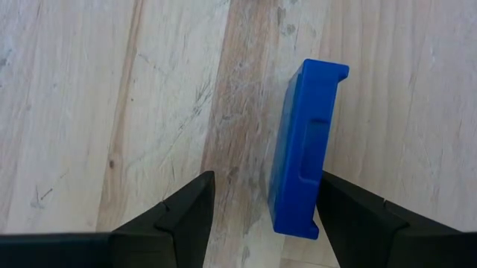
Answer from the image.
**Question:** gap between jaw tips and the bright blue plastic block at pixel (x=305, y=149)?
**Answer:** 2.9cm.

